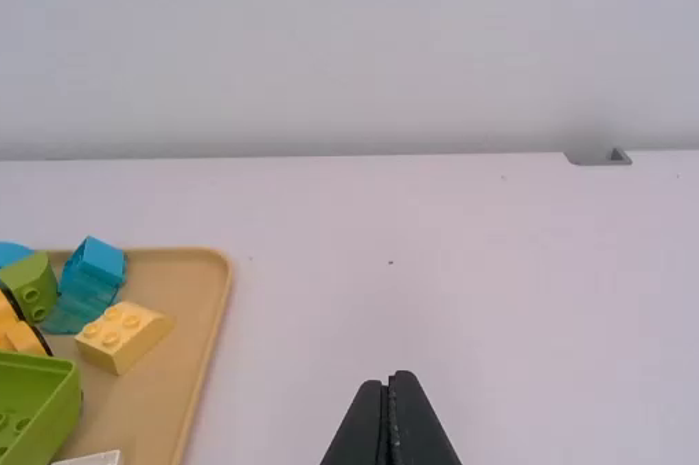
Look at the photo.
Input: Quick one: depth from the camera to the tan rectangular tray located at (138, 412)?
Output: 30 centimeters.
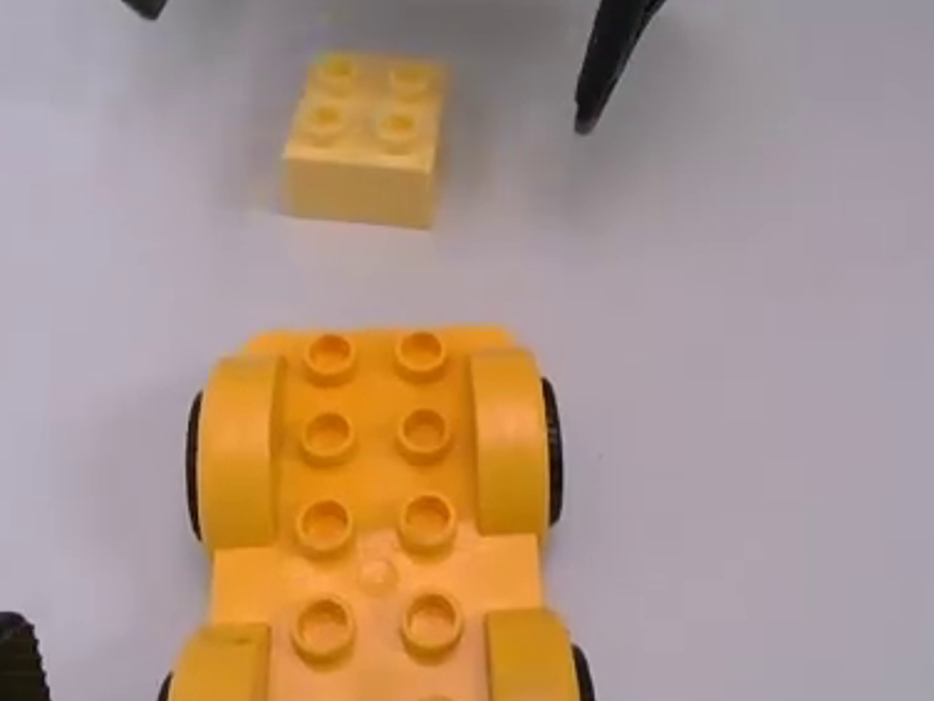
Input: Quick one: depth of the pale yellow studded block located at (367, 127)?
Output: 21 centimeters.
